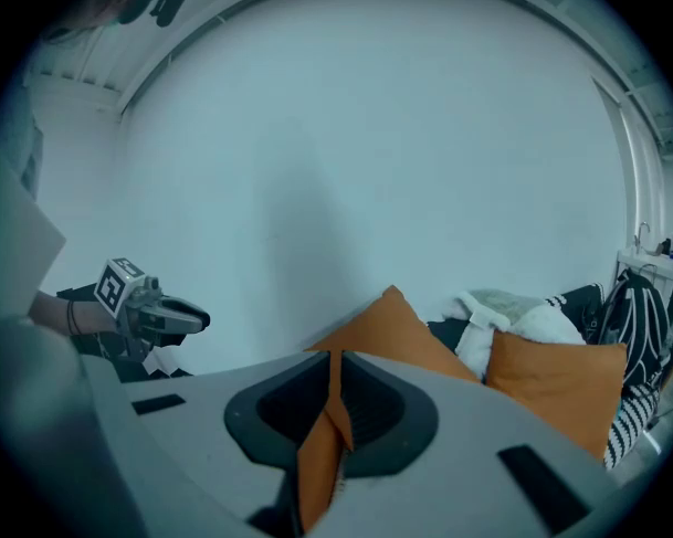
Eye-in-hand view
At which pixel can you see a pillow, and how far away, in millimetres? If something is missing from the image, reply "NOT_FOUND".
(400, 331), 421mm
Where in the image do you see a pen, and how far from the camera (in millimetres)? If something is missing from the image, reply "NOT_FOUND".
NOT_FOUND
